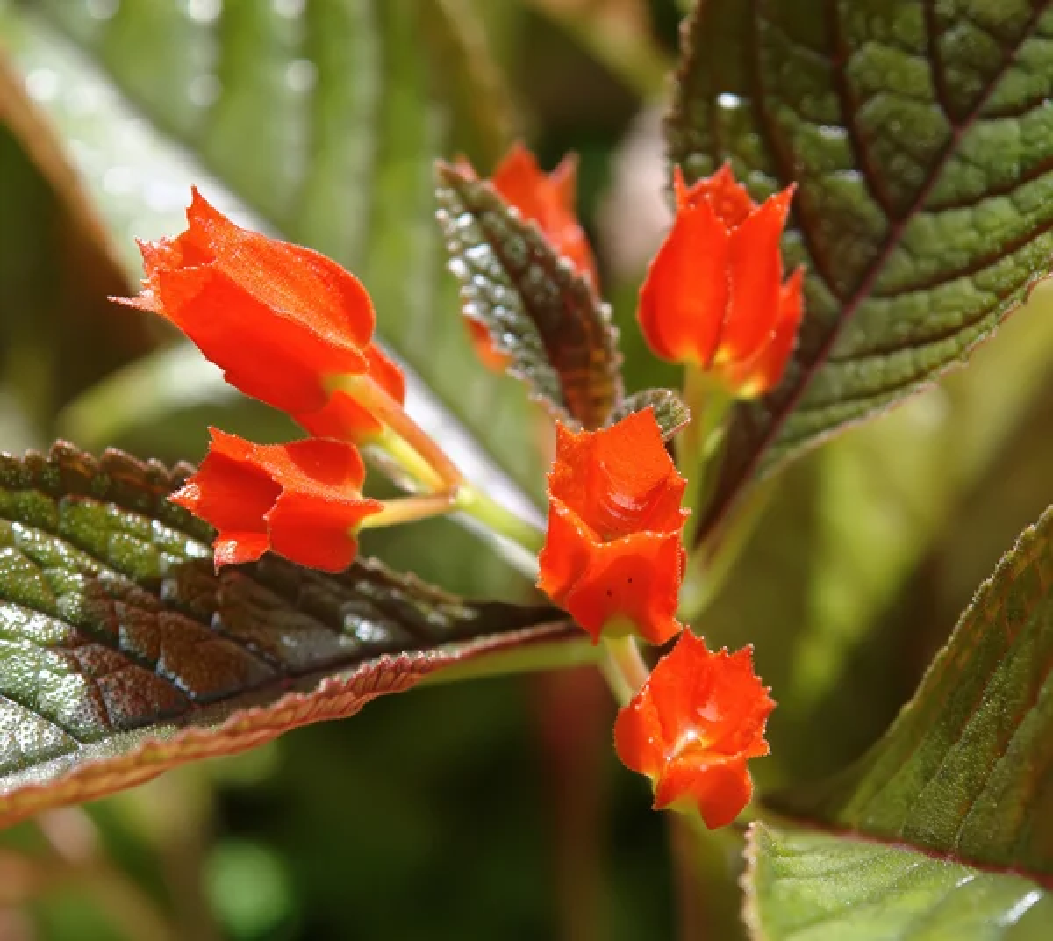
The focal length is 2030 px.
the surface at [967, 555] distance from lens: 21.7 cm.
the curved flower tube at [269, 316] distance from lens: 14.9 cm.
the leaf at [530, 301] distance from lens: 17.0 cm.
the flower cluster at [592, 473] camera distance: 14.2 cm.
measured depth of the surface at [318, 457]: 15.4 cm.
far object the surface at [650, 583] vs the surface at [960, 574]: The surface at [960, 574].
